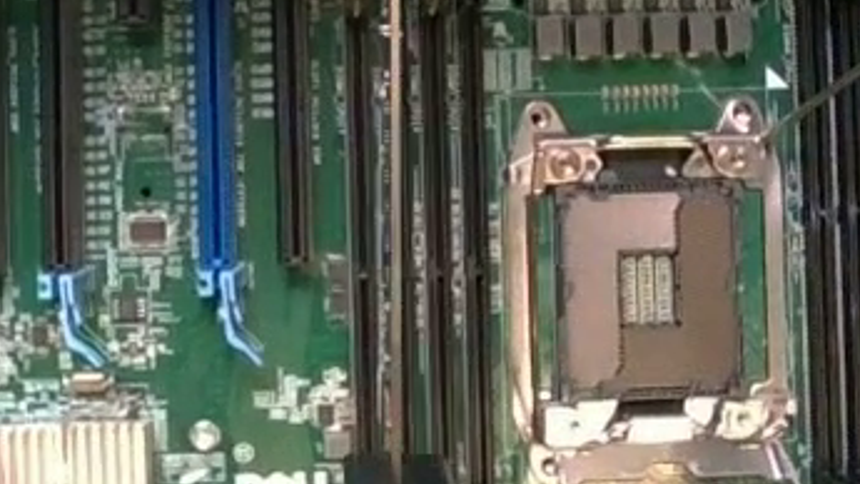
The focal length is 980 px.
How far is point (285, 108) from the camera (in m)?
0.257
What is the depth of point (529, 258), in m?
0.266
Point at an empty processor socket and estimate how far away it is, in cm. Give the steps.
Pixel: (641, 295)
Edge pixels: (640, 136), (654, 468)
Span in the image = sqrt((654 - 640)^2 + (468 - 136)^2) = 332 px
Real span ≈ 8.7 cm
Depth = focal length * real span / span in the image = 980 * 8.7 / 332 = 25.7 cm
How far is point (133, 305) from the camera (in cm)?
26.3
